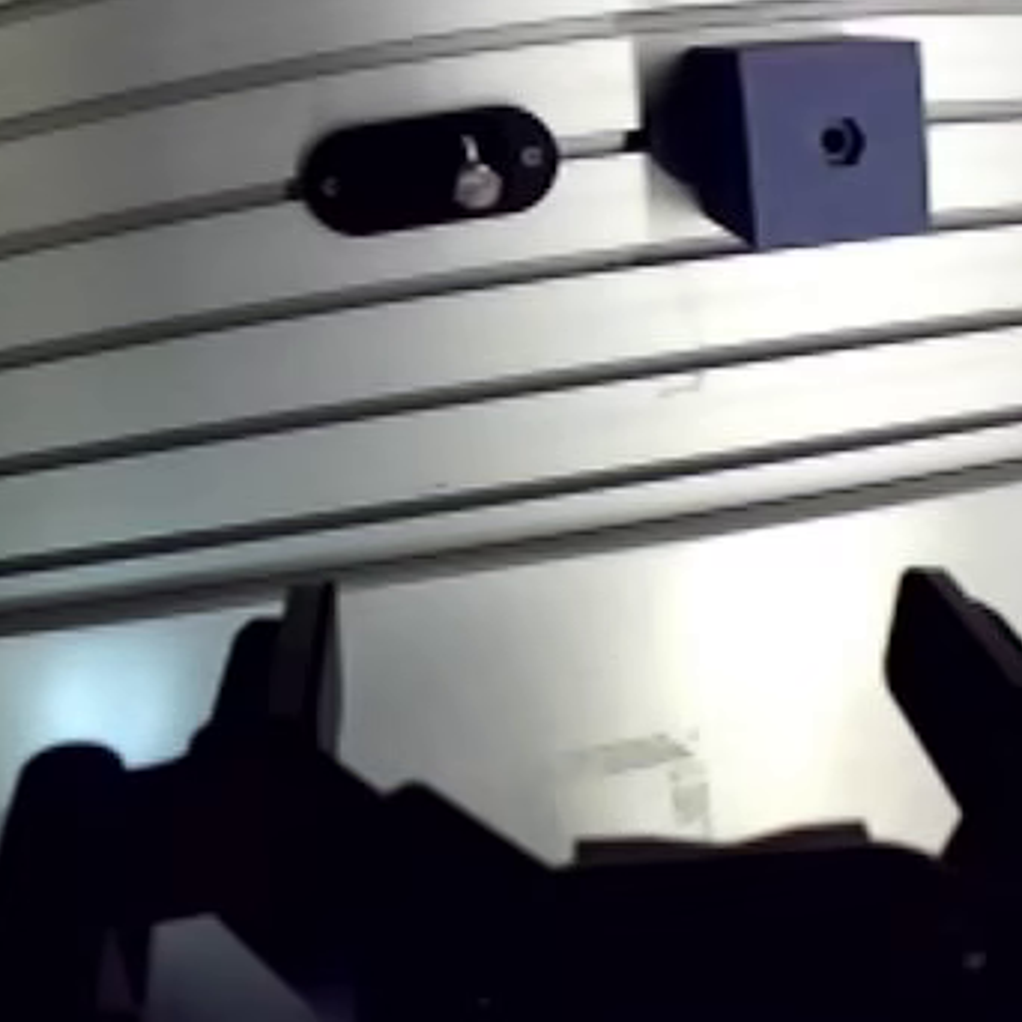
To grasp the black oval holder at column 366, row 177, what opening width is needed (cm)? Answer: 4.6 cm.
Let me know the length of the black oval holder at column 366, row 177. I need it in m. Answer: 0.110 m.
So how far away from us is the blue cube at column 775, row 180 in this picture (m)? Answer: 0.399 m.
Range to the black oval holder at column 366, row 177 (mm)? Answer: 450 mm.
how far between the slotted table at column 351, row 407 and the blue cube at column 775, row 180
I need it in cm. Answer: 21.0 cm.
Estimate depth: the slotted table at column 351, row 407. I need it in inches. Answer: 20.0 in.
